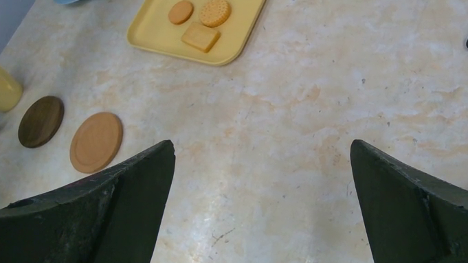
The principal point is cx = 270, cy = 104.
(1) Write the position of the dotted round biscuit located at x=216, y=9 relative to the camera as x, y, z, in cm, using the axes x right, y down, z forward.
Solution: [-7.9, -13.9, 43.4]
